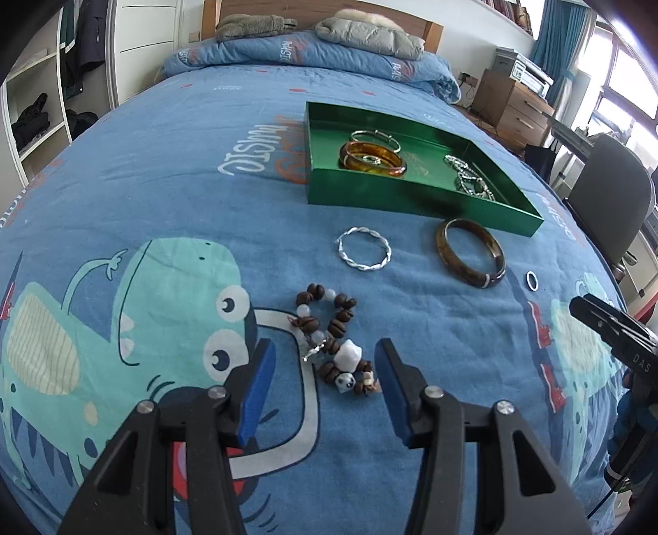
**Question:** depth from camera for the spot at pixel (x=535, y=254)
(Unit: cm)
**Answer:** ~23.3 cm

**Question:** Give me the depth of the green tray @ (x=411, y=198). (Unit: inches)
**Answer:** ~8.1 in

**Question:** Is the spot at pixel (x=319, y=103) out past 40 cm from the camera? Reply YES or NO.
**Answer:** NO

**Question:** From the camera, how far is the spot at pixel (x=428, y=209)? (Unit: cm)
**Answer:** ~21.6 cm

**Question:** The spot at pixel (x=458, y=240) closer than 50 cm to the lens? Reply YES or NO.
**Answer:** YES

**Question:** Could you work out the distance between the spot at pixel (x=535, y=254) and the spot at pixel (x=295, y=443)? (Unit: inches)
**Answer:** ~12.8 in

